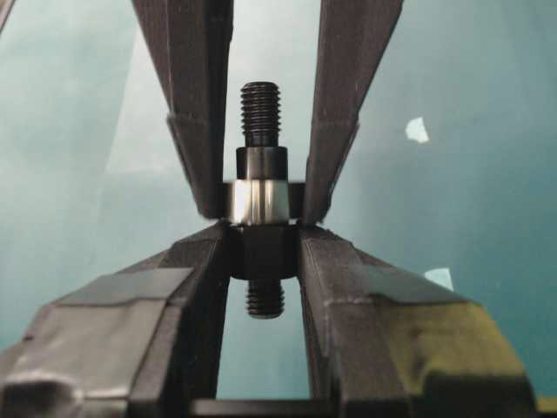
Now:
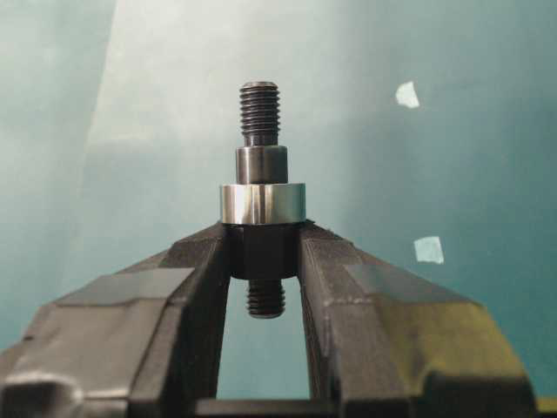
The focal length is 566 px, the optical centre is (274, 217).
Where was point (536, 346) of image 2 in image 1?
[547, 378]
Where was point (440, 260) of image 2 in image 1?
[450, 288]
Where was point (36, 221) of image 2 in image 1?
[51, 248]
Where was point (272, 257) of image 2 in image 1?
moved
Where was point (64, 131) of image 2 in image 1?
[82, 161]
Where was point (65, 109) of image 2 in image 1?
[83, 140]
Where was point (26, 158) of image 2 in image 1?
[44, 186]
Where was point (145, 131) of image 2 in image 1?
[161, 161]
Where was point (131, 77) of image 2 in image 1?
[148, 111]
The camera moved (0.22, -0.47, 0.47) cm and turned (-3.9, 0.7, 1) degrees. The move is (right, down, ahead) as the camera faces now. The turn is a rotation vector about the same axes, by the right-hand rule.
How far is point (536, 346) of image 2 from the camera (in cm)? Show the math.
Match in image 1: (547, 378)
Lens distortion: small
Without the rotation = (547, 378) rotated by (3.9, -0.7, -1) degrees = (537, 332)
Disparity in y = 332 - 346 = -14 px
Pixels from centre = 332 - 217 = 115 px
Depth = (focal length * move down - pixels from centre * move ahead) / disparity = (566 * (-0.47) - 115 * 0.47) / (-14) = (-266.02 - 54.05) / (-14) = -320.07 / (-14) = 22.9 cm
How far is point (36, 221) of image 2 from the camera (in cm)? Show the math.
Match in image 1: (51, 248)
Lens distortion: small
Without the rotation = (51, 248) rotated by (3.9, -0.7, -1) degrees = (44, 213)
Disparity in x = 44 - 36 = 8 px, too small to triangulate
Estimated depth ≈ 31.2 cm
